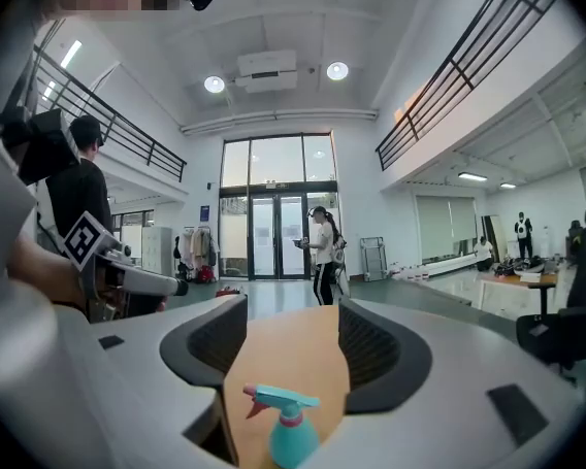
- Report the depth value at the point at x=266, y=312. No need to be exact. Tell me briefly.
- Close to 2.1 meters.
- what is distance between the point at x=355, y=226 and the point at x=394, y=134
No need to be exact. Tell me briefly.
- Roughly 2.5 meters in a straight line.
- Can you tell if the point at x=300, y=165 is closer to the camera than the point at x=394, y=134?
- no
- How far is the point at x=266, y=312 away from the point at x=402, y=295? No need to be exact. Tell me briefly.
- ~2.4 meters
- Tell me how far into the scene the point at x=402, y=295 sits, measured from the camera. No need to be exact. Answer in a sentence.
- It's 2.5 meters away.
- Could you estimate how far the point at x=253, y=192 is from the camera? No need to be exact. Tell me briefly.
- About 4.1 meters.
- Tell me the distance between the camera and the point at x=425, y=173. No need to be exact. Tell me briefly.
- Depth: 3.0 meters.
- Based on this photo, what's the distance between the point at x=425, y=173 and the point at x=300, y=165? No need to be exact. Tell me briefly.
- About 3.3 meters, straight-line.
